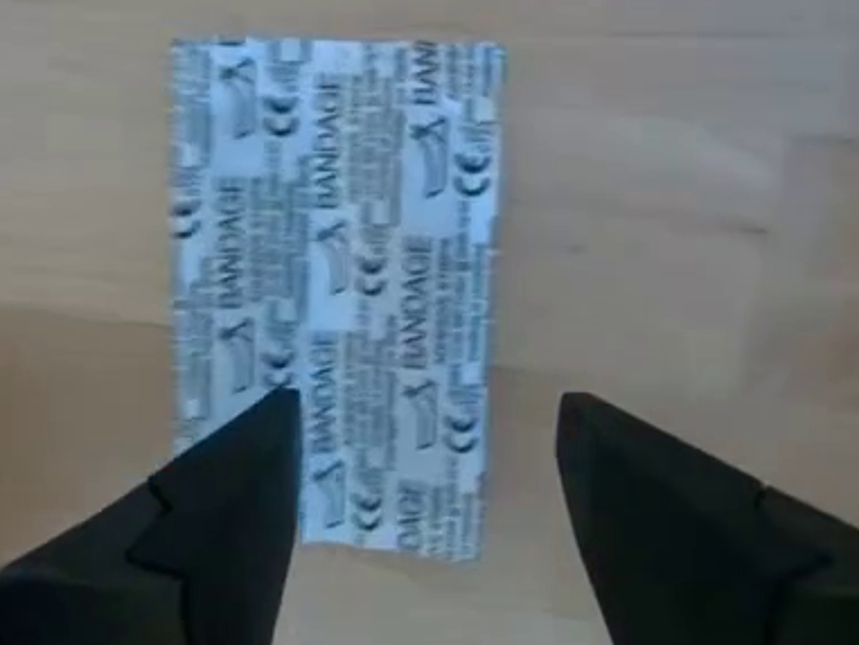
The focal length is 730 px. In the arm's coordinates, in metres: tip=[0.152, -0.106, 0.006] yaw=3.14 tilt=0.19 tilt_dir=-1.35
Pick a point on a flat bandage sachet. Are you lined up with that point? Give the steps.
Flat bandage sachet: pixel (334, 294)
Spot straight below the gripper: (432, 385)
Offset right in the image ≈ -0.017 m
Offset up in the image ≈ 0.017 m
Image right, in the arm's axes = (cos(yaw), sin(yaw)) = (cos(3.14), sin(3.14)) = (-1.000, 0.002)
Image up, in the arm's axes = (-sin(yaw), cos(yaw)) = (-0.002, -1.000)
Move = offset right * image right + offset up * image up = -0.017 * (-1.000, 0.002) + 0.017 * (-0.002, -1.000) = (0.017, -0.017) m
New position = tip + move = (0.152, -0.106) + (0.017, -0.017) = (0.169, -0.123) m
Distance to move = sqrt(0.017^2 + (-0.017)^2) = 0.024 m
Lined up (within 0.02 m)? 0.024 >= 0.02, so no
